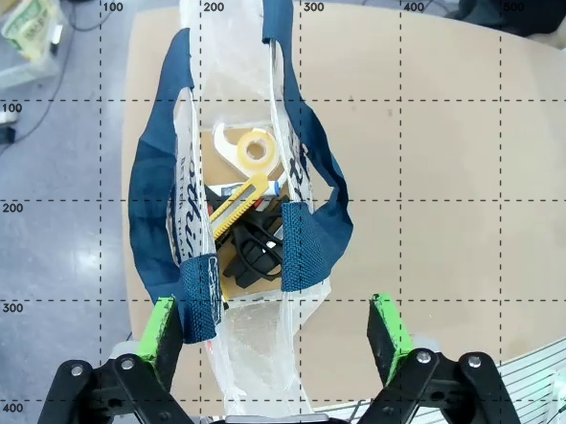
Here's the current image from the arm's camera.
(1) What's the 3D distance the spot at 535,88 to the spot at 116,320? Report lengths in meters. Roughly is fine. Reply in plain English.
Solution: The distance from the spot at 535,88 to the spot at 116,320 is 1.6 m.
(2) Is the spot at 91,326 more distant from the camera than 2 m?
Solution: no
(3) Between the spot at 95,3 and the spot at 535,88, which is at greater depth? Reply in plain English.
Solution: Ranking the spot at 95,3 and the spot at 535,88 by depth, the farther comes out as the spot at 95,3.
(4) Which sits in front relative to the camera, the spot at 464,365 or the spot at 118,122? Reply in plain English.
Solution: The nearer to the camera, of the spot at 464,365 and the spot at 118,122, is the spot at 464,365.
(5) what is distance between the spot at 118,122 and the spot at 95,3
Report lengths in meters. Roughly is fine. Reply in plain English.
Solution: Between the spot at 118,122 and the spot at 95,3, the distance is 0.7 m.
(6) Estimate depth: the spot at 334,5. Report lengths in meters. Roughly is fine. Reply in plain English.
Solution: The camera is separated from the spot at 334,5 by 0.5 m.
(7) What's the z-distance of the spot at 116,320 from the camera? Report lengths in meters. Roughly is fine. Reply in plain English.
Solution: The z-distance from the camera to the spot at 116,320 is 1.3 m.
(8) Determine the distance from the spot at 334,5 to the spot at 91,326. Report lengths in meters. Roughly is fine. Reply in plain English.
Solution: The real-world distance between the spot at 334,5 and the spot at 91,326 is approximately 1.5 m.
